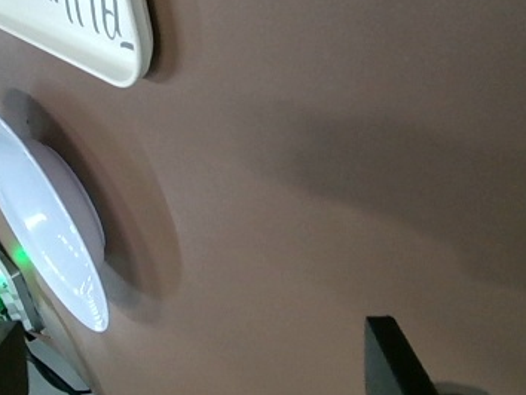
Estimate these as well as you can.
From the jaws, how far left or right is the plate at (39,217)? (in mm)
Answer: It comes to 173 mm left.
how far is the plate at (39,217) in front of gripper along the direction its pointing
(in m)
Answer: About 0.380 m, forward only.
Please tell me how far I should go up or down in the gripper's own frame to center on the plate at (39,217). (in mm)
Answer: It's 81 mm down.
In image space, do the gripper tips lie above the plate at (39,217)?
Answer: No.
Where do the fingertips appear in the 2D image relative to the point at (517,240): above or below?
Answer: The fingertips appear below the point at (517,240) in the 2D image.
